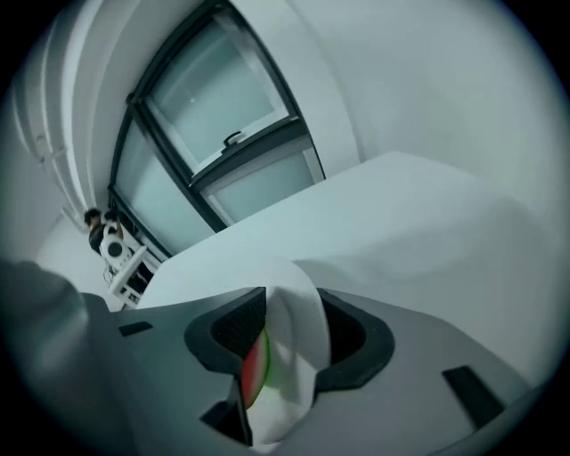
Looking through the camera, the spot at 225,175 is about 80.4 centimetres away.
The camera sees the spot at 369,240 at a depth of 14.3 centimetres.
The spot at 320,128 lies at a distance from the spot at 369,240 of about 30.9 centimetres.
In this photo, of the spot at 299,256 and the spot at 235,228, the one closer to the camera is the spot at 299,256.
The Euclidean distance from the spot at 299,256 to the spot at 299,144 measures 64.3 centimetres.
The spot at 299,144 appears at a camera distance of 62.7 centimetres.
The camera is separated from the spot at 320,128 by 30.0 centimetres.
A string stretched from the spot at 189,272 to the spot at 235,228 would measure 15.2 centimetres.
